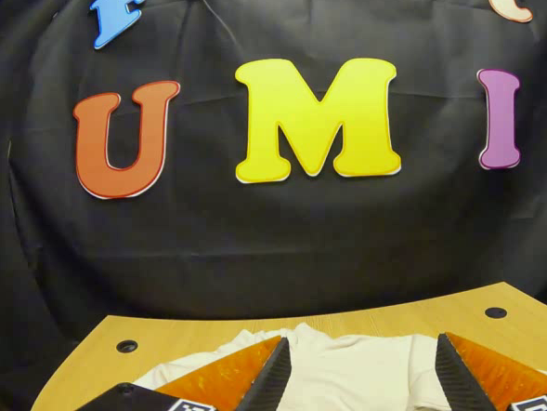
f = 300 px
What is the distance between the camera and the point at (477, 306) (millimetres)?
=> 508 millimetres or so.
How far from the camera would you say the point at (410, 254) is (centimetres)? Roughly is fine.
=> Close to 61 centimetres.
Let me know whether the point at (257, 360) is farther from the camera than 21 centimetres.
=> no
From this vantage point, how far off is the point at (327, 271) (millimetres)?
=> It's 622 millimetres away.
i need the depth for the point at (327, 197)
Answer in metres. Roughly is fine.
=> 0.60 metres.
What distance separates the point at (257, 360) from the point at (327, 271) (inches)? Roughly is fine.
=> Approximately 20 inches.
